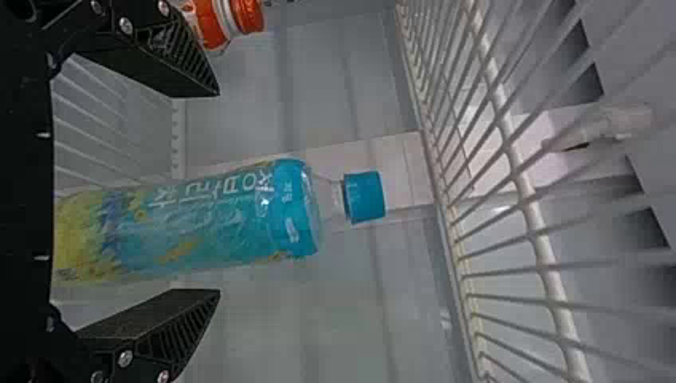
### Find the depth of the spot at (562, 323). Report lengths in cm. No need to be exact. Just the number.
17

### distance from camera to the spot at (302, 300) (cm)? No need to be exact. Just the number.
36

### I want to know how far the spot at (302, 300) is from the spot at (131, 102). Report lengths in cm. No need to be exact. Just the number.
26

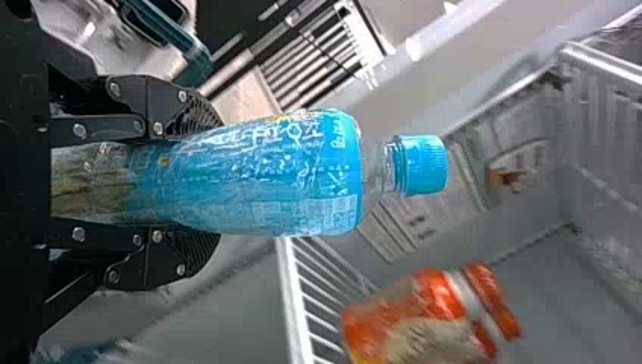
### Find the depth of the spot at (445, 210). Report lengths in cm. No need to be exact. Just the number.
40

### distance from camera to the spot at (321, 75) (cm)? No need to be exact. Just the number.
359

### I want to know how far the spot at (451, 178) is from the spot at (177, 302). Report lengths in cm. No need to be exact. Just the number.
35

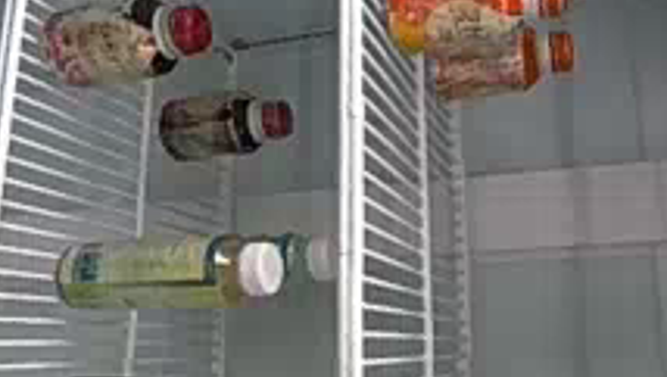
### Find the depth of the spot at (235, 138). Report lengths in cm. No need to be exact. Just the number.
68

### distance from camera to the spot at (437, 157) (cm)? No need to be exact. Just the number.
66

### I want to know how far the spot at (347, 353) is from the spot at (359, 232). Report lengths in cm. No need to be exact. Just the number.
7

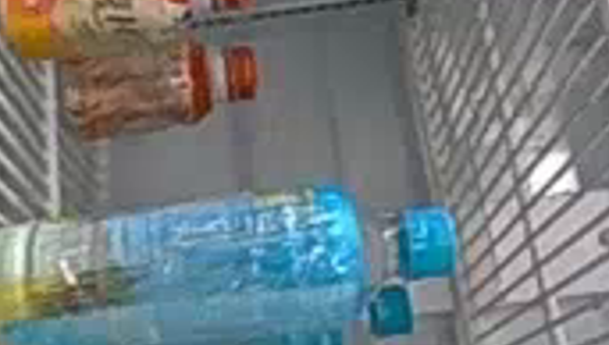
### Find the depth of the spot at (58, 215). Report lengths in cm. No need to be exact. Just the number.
46

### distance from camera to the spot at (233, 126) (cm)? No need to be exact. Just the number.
68

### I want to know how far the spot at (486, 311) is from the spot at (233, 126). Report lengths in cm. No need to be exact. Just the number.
26

